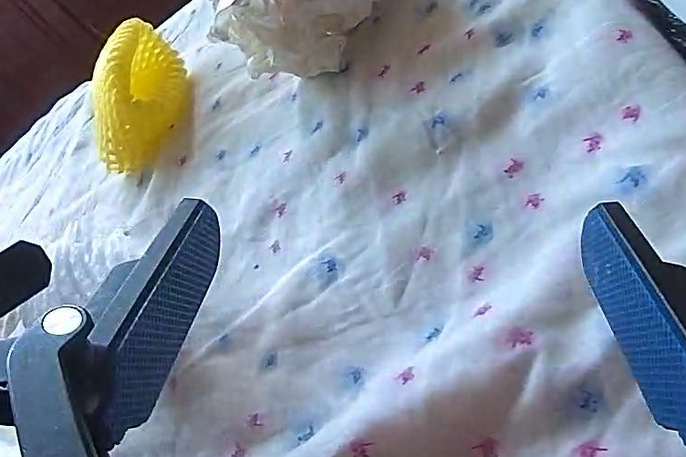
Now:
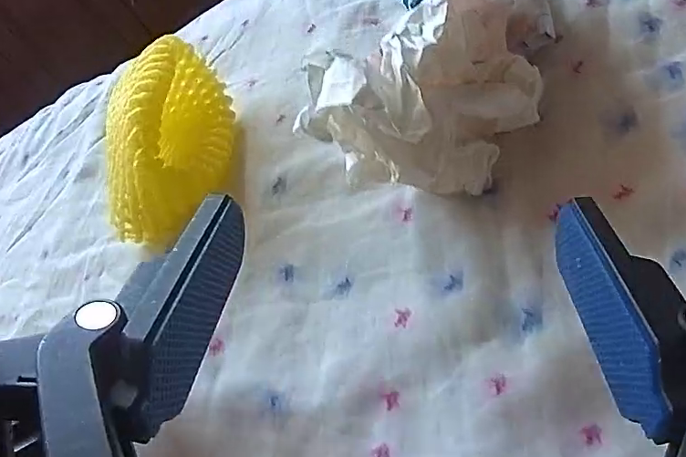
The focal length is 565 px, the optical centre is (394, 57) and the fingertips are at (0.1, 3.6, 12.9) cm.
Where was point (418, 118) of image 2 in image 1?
[274, 9]
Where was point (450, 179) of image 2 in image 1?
[314, 63]
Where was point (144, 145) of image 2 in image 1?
[119, 86]
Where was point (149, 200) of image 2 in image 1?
[125, 131]
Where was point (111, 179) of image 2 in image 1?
[97, 124]
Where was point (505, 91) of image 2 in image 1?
out of view
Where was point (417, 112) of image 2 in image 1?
[272, 6]
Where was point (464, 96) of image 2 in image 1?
out of view
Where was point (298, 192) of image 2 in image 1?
[229, 106]
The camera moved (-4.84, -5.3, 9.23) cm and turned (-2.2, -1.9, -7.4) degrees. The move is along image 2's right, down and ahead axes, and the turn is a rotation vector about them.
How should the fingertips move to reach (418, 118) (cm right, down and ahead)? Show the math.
Same point in image 1: (274, 9)
Lens distortion: small
Without the rotation = (274, 9) rotated by (2.2, 1.9, 7.4) degrees = (301, -26)
Disparity in y = -26 − 118 = -144 px
Pixels from centre = -26 − 57 = -83 px
Depth = (focal length × move down − pixels from centre × move ahead) ÷ disparity = (565 × (-5.3) − (-83) × 9.23) ÷ (-144) = (-2994.5 − (-766.09)) ÷ (-144) = -2228.41 ÷ (-144) = 15.5 cm
Right of the camera = (x − centre x) × depth ÷ focal length = (418 − 394) × 15.5 ÷ 565 = 0.7 cm
Down from the camera = (y − centre y) × depth ÷ focal length = (118 − 57) × 15.5 ÷ 565 = 1.7 cm
From the fingertips = (right, down, depth) − fingertips = (0.7, 1.7, 15.5) − (0.1, 3.6, 12.9) = (0.6, -1.9, 2.6) cm
Between the fingers? no
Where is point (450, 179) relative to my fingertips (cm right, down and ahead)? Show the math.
Same point in image 1: (314, 63)
Lens distortion: small
Without the rotation = (314, 63) rotated by (2.2, 1.9, 7.4) degrees = (334, 32)
Disparity in y = 32 − 179 = -147 px
Pixels from centre = 32 − 57 = -25 px
Depth = (focal length × move down − pixels from centre × move ahead) ÷ disparity = (565 × (-5.3) − (-25) × 9.23) ÷ (-147) = (-2994.5 − (-230.75)) ÷ (-147) = -2763.75 ÷ (-147) = 18.8 cm
Right of the camera = (x − centre x) × depth ÷ focal length = (450 − 394) × 18.8 ÷ 565 = 1.9 cm
Down from the camera = (y − centre y) × depth ÷ focal length = (179 − 57) × 18.8 ÷ 565 = 4.1 cm
From the fingertips = (right, down, depth) − fingertips = (1.9, 4.1, 18.8) − (0.1, 3.6, 12.9) = (1.8, 0.5, 5.9) cm
Between the fingers? no
